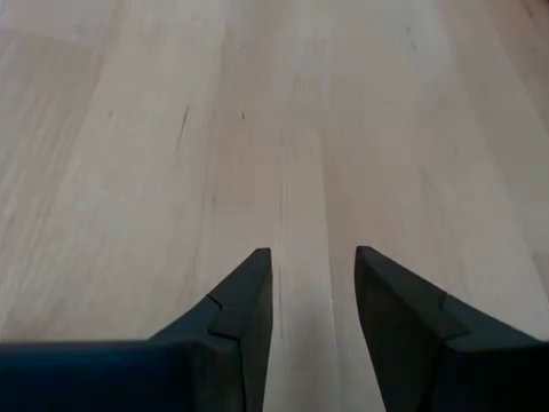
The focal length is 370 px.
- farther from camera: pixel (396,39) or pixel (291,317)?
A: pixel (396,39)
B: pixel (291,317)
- A
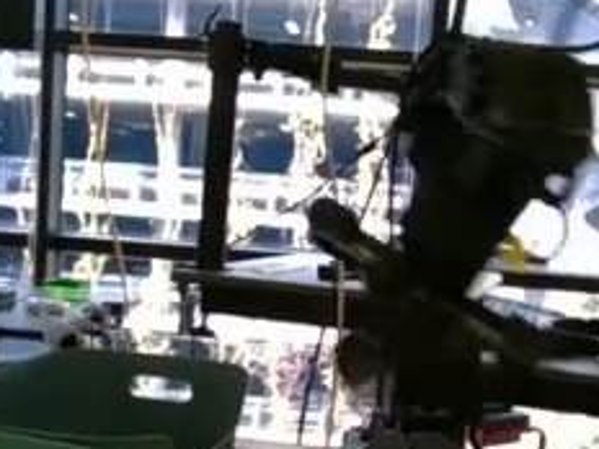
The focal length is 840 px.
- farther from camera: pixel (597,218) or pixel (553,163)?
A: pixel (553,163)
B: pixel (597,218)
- B
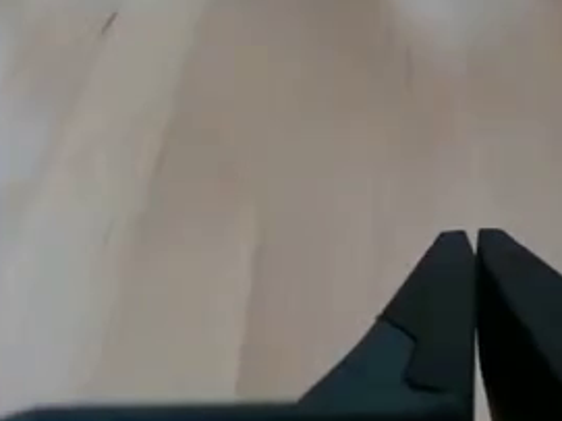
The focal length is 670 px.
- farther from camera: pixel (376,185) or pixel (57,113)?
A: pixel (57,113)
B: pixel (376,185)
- A
